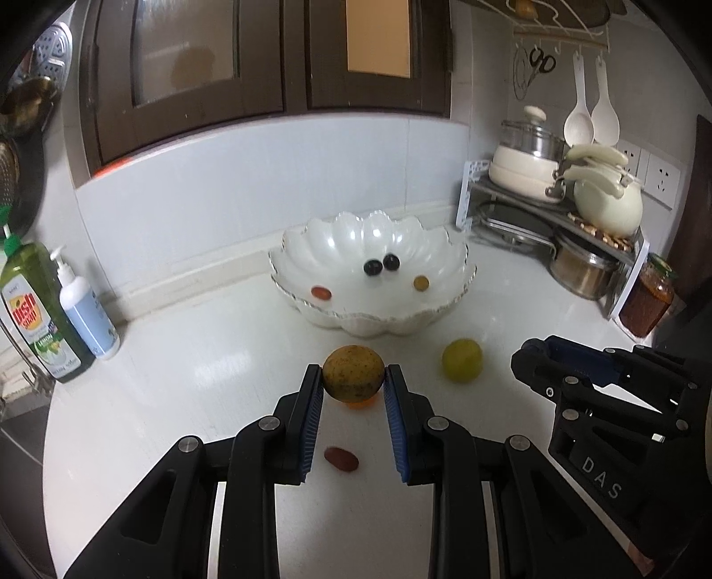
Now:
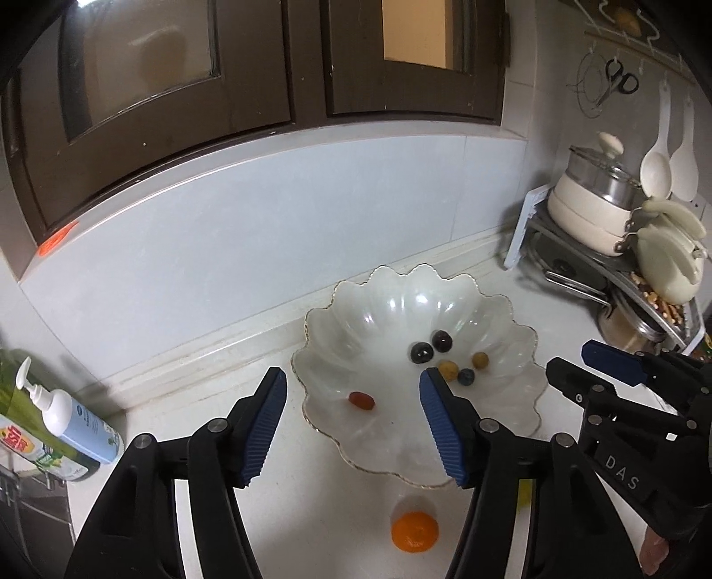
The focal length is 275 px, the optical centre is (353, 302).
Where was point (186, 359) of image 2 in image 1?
[189, 272]
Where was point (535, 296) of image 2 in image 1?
[486, 249]
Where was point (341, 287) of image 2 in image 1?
[312, 222]
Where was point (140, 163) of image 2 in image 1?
[181, 128]
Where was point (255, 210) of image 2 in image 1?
[255, 158]
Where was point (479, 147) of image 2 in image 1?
[421, 128]
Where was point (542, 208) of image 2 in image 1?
[484, 175]
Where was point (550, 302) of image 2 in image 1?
[500, 252]
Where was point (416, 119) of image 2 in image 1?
[373, 111]
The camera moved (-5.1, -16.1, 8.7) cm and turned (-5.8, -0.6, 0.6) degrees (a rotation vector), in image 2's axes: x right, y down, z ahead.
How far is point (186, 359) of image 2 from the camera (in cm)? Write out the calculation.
Same point in image 1: (189, 272)
Lens distortion: too large to triangulate
Estimated depth ~ 30.5 cm
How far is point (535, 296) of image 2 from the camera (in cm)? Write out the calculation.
Same point in image 1: (486, 249)
Lens distortion: too large to triangulate
Estimated depth ~ 42.8 cm
